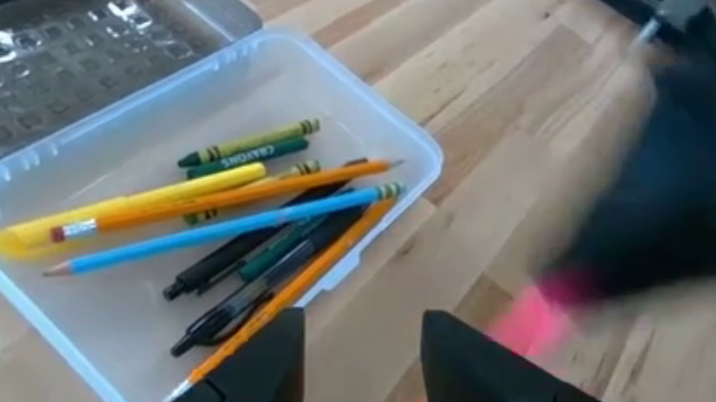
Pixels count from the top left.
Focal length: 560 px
How far away does point (257, 194) sit from the point where this was shot? Tell me briefly.
From where the picture was taken, point (257, 194) is about 300 mm away.

I want to know how far point (172, 279) is from the camera. Tell me briefly.
In camera coordinates, point (172, 279) has a depth of 264 mm.

checking depth order, point (536, 89) or point (553, 364) nearer the camera? Tell me briefly.
Of point (553, 364) and point (536, 89), the one nearer the lens is point (553, 364).

